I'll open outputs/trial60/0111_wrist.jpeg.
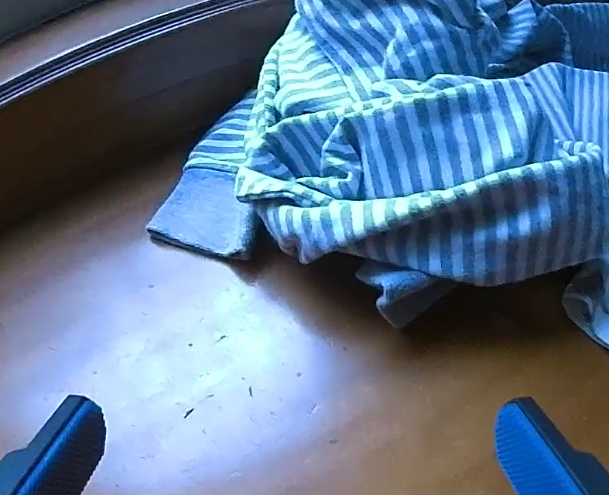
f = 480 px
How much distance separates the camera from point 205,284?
10.3 inches
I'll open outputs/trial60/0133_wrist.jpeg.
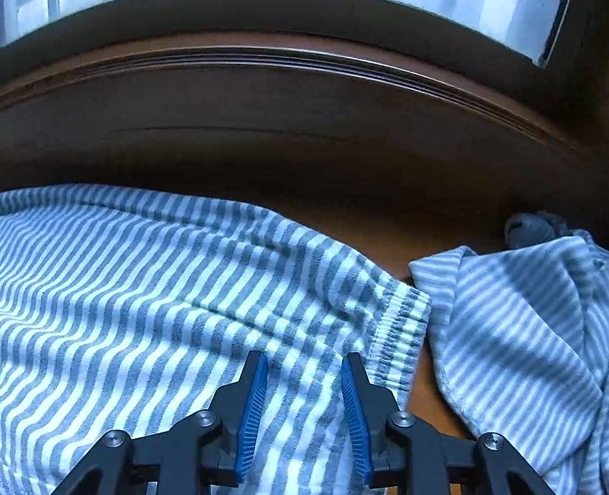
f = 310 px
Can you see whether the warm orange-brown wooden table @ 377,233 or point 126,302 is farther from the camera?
the warm orange-brown wooden table @ 377,233
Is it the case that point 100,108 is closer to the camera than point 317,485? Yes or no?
no
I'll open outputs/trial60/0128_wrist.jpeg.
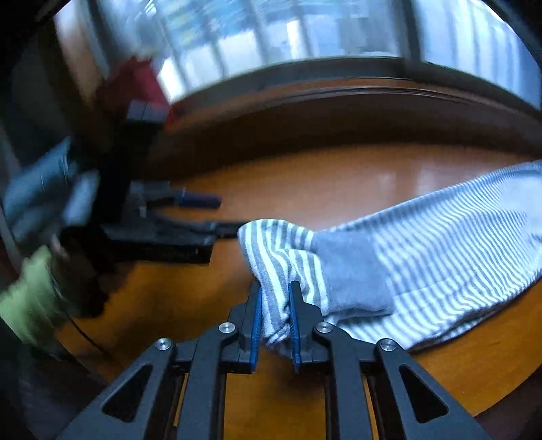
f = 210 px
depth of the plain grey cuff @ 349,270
5.2 inches
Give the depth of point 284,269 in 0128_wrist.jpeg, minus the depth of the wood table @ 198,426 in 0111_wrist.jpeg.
-3.7 inches
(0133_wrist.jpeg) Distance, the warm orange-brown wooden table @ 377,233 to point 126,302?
6.4 inches
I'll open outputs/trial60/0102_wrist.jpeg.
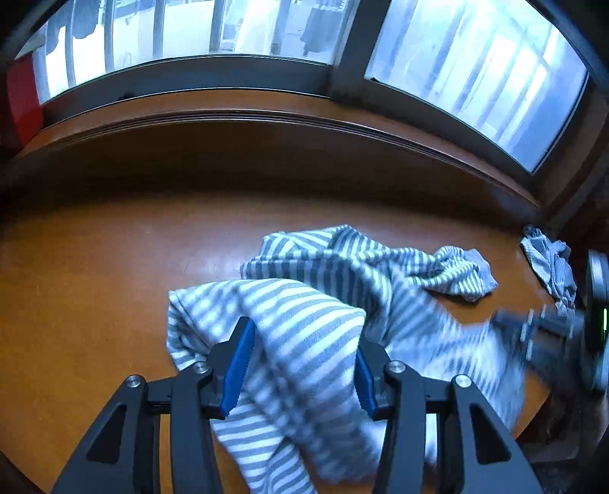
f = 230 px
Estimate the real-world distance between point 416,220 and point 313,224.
6.8 inches
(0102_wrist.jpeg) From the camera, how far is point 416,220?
12.9 inches
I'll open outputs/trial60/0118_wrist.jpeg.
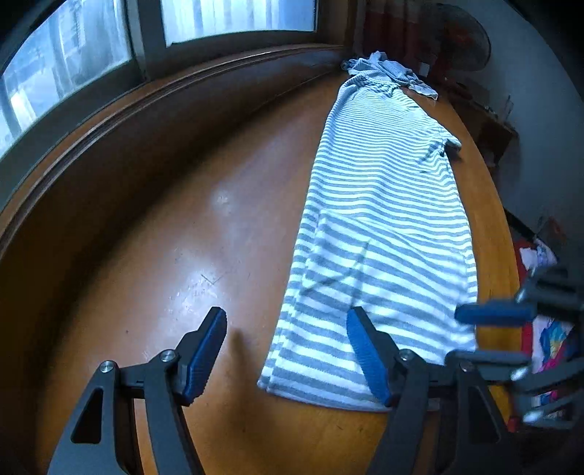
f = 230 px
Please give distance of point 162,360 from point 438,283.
6.9 inches
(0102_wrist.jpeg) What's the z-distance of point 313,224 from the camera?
10.9 inches
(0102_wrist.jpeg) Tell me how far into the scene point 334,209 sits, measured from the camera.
11.7 inches
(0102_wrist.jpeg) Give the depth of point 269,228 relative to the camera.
10.2 inches
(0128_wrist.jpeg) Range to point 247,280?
6.9 inches
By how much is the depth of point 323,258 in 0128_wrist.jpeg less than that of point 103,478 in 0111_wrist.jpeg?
2.2 inches
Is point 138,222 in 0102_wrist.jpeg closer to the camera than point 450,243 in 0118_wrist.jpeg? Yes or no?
no
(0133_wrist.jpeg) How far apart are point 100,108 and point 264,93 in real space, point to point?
4.5 inches
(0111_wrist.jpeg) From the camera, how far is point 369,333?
9.2 inches
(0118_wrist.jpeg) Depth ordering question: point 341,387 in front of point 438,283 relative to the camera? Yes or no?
yes
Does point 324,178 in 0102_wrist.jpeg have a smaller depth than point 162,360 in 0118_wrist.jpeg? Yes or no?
no
